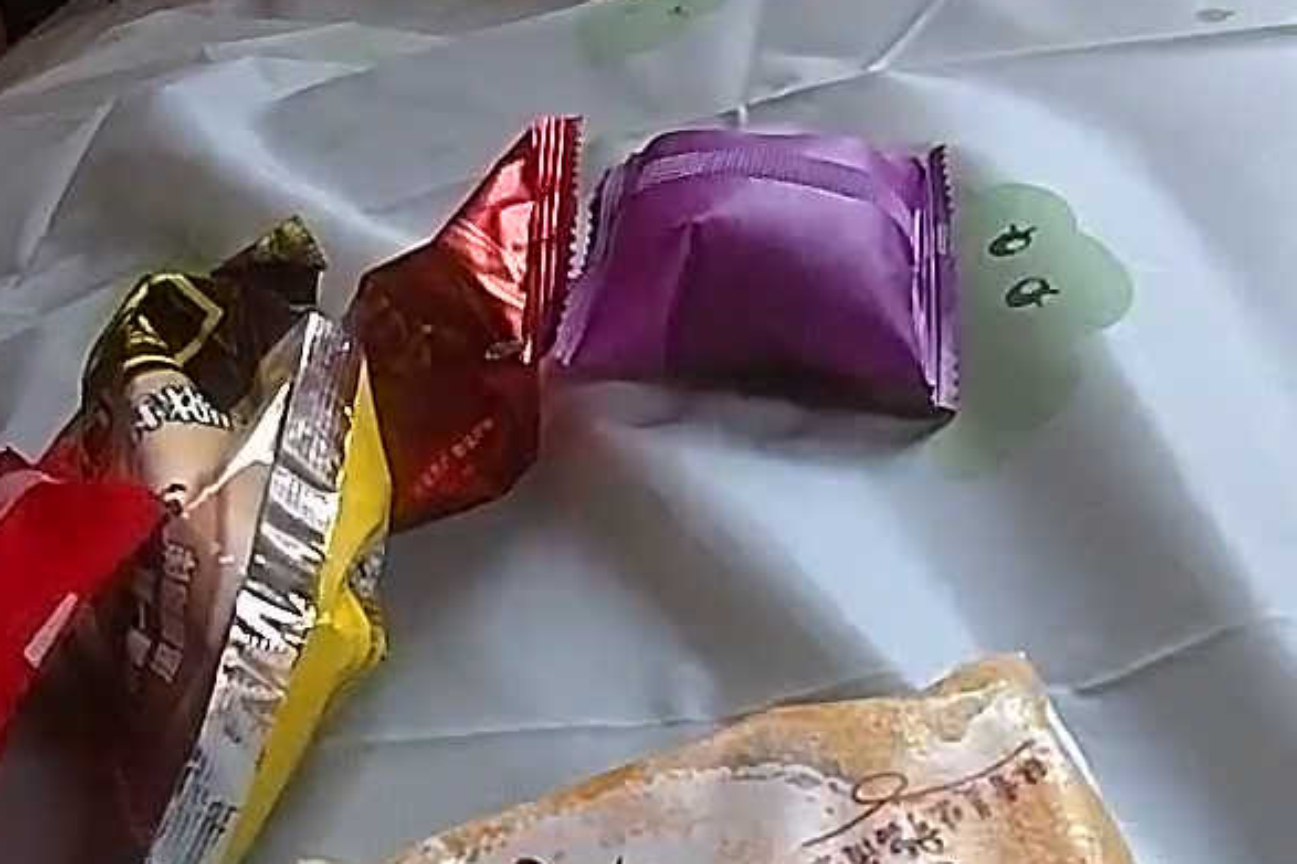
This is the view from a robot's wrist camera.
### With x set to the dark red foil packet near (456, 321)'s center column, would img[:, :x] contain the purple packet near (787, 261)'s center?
no

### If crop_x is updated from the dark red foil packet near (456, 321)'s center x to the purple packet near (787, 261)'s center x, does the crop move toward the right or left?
right

